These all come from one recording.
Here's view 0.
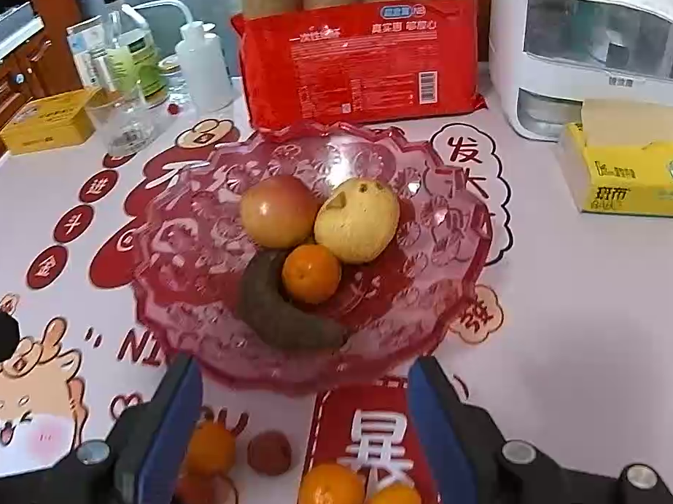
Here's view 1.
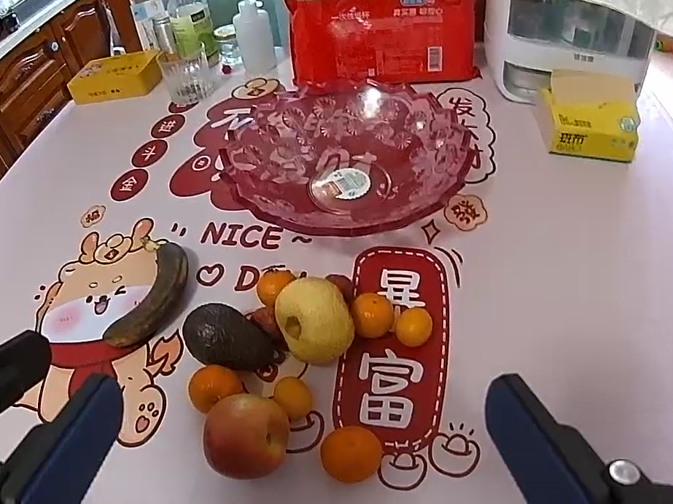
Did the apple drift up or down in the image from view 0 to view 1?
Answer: down
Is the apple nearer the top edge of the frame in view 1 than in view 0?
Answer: no
